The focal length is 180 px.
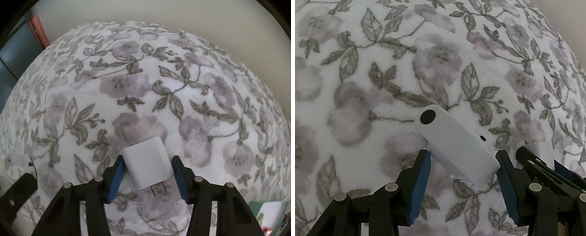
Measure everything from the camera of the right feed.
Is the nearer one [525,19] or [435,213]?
[435,213]

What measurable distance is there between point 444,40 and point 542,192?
0.662 feet

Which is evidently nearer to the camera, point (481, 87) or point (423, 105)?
point (423, 105)

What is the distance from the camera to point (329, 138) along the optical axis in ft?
0.464

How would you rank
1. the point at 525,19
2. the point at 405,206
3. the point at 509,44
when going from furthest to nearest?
the point at 525,19 → the point at 509,44 → the point at 405,206

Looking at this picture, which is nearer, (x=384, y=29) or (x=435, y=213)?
(x=435, y=213)

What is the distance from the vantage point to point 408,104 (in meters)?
0.176

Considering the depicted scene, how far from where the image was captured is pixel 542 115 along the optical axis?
0.784 ft

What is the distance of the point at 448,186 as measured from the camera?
16.8 cm

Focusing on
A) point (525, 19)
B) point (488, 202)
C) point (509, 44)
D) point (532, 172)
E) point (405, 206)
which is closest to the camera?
point (405, 206)

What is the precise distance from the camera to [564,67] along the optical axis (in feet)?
1.018

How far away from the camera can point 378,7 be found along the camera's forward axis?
0.193 meters

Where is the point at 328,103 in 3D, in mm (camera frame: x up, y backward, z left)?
(13, -149, 112)

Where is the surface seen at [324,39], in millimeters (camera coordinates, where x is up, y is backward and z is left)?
(90, -159, 143)

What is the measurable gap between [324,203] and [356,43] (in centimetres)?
17.1

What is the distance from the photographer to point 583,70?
1.153 ft

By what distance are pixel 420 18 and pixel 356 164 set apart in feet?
0.626

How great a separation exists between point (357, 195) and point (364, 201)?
80 mm

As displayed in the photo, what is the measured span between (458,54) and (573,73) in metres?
0.317

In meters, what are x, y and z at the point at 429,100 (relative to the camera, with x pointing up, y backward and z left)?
(0.018, -0.185, 0.012)

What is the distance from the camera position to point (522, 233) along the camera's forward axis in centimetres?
17.8

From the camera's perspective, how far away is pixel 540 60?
0.915 ft

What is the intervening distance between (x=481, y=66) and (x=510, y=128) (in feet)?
0.293
